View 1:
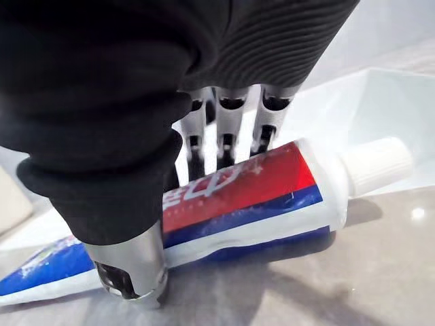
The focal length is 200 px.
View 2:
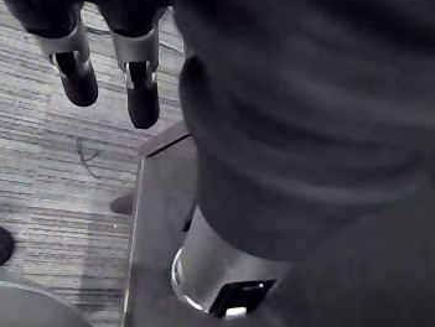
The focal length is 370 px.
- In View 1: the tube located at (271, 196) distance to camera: 9.5cm
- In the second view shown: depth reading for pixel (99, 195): 56.9cm
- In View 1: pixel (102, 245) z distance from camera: 6.9cm
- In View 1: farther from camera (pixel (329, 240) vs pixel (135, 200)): pixel (329, 240)
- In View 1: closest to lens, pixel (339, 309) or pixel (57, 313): pixel (339, 309)
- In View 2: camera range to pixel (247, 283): 10.1cm
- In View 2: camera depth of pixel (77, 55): 13.6cm
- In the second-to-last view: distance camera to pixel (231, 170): 11.5cm
